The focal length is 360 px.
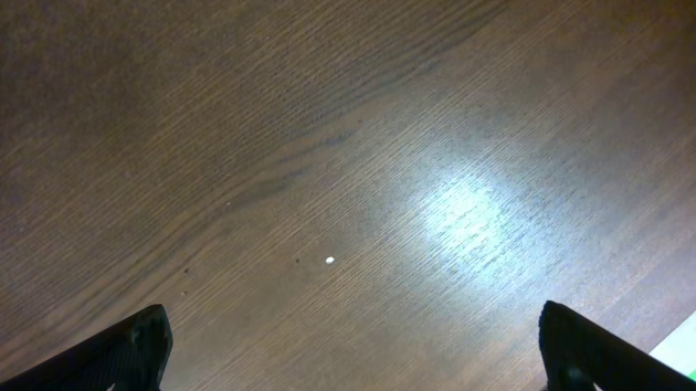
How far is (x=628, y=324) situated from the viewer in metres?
0.350

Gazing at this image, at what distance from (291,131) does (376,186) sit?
0.067 metres

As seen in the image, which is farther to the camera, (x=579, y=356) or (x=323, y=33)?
(x=323, y=33)

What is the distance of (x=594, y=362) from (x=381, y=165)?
0.176m

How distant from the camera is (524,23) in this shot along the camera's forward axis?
245mm

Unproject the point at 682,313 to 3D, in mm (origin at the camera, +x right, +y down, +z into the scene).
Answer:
(341, 120, 369)

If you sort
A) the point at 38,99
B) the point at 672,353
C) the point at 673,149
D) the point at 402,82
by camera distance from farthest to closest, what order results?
the point at 672,353, the point at 673,149, the point at 402,82, the point at 38,99

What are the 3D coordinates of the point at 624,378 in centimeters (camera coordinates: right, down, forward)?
(5.2, 3.4, 6.8)

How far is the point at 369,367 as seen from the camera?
276 mm

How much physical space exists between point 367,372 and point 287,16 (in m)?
0.255

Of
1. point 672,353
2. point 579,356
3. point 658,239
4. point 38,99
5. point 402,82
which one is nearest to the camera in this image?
point 579,356

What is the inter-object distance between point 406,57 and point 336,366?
22.3cm

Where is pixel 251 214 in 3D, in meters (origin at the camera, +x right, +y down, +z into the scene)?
(-0.060, 0.012, 0.222)

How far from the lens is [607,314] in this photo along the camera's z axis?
33.8 cm

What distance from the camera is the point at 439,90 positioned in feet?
0.784

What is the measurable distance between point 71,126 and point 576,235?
366 mm

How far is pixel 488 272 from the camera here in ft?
0.940

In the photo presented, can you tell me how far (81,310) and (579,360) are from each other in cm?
24.6

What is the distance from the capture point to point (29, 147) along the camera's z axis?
182 mm

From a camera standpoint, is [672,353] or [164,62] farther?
[672,353]

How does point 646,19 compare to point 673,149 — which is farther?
point 673,149

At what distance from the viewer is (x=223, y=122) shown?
206 mm

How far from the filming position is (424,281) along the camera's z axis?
271mm
